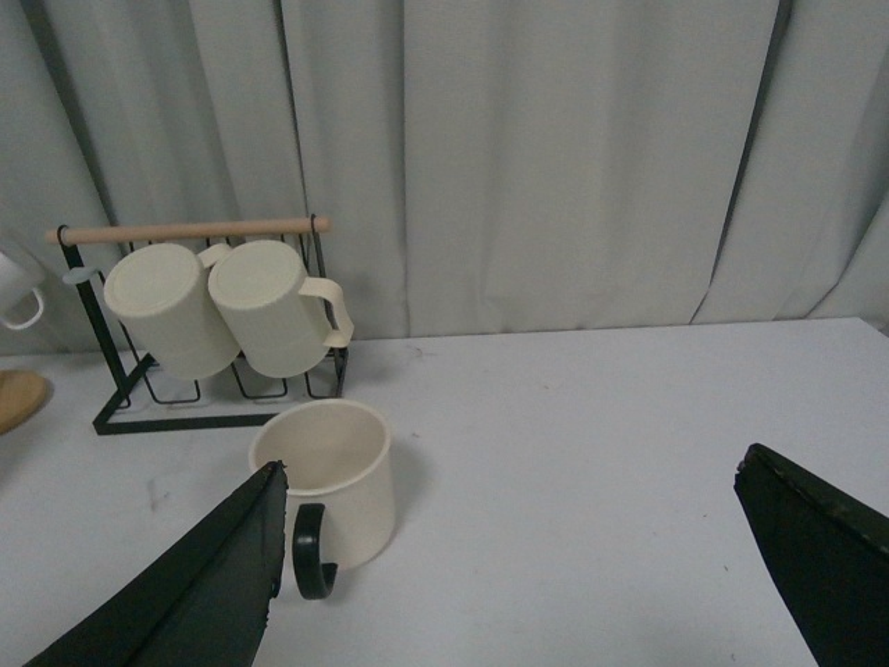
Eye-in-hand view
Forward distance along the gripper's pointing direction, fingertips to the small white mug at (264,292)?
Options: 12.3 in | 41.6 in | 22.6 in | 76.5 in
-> 12.3 in
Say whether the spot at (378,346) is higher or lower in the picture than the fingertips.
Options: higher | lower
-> higher
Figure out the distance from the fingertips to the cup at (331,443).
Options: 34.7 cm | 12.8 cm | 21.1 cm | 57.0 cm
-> 34.7 cm
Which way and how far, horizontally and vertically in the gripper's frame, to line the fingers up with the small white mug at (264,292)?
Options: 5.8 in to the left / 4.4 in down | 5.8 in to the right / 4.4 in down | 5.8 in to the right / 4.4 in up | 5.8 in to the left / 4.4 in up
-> 5.8 in to the left / 4.4 in down
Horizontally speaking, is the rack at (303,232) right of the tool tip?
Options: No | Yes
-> No
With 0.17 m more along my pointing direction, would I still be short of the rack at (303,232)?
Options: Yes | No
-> Yes
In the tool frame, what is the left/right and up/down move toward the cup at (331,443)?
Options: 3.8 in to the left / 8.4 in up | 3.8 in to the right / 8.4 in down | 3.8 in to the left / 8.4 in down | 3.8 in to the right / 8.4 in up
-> 3.8 in to the left / 8.4 in down
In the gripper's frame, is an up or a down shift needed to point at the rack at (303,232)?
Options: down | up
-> down
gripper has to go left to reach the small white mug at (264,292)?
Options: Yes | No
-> Yes
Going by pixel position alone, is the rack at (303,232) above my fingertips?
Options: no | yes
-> yes
